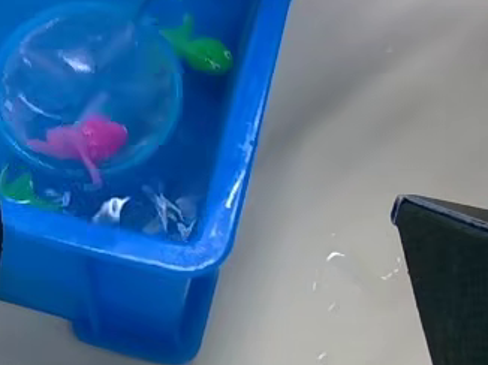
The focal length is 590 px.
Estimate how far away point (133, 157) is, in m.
0.233
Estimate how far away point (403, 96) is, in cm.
29.6
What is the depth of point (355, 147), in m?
0.275
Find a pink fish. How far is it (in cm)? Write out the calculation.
Location: (90, 142)
Endpoints: (66, 159), (93, 113)
Size in the image = sqrt((93 - 66)**2 + (159 - 113)**2) = 53 px
Physical size ~ 2.0 cm
Depth = focal length * physical size / size in the image = 590 * 2.0 / 53 = 22.3 cm
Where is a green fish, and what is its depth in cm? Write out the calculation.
Location: (207, 54)
Endpoints: (178, 27), (224, 72)
Size in the image = sqrt((224 - 178)**2 + (72 - 27)**2) = 64 px
Physical size ~ 3.1 cm
Depth = focal length * physical size / size in the image = 590 * 3.1 / 64 = 28.6 cm
